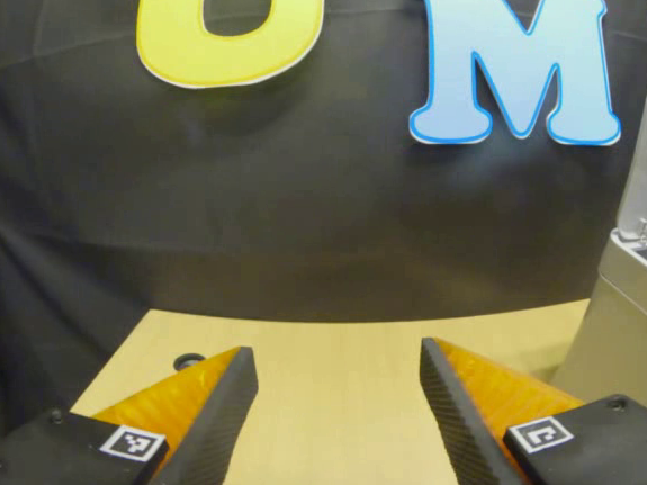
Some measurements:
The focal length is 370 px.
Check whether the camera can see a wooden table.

Yes.

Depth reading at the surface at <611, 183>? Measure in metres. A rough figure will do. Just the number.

0.48

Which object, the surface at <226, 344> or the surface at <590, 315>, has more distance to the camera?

surface at <226, 344>

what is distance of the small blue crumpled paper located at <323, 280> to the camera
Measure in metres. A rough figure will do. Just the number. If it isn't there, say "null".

null

